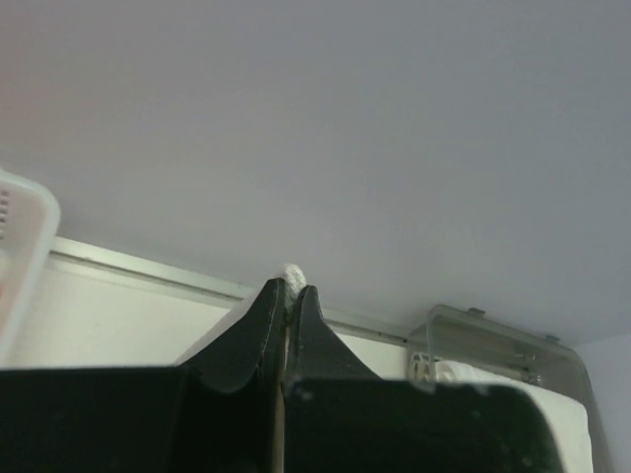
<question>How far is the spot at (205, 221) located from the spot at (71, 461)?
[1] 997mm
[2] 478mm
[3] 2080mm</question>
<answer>[2]</answer>
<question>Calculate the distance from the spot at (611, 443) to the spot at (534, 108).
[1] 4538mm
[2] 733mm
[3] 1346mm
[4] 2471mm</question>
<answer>[2]</answer>
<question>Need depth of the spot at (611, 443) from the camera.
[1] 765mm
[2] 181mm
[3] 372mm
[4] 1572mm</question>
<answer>[1]</answer>
